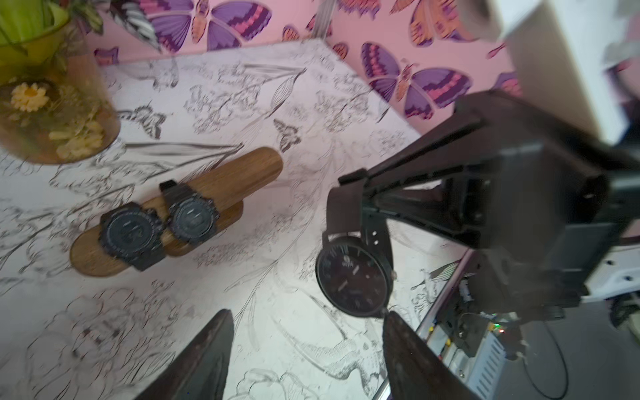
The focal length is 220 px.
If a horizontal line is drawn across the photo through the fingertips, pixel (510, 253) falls above it.
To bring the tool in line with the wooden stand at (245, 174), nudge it left.
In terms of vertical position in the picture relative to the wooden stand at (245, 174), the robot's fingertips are further down.
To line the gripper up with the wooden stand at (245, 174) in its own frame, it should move 8.9 cm to the left and 2.7 cm down.
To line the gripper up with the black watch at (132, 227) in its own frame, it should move 17.9 cm to the left and 4.0 cm down.
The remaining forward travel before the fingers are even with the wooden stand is 22.9 cm.
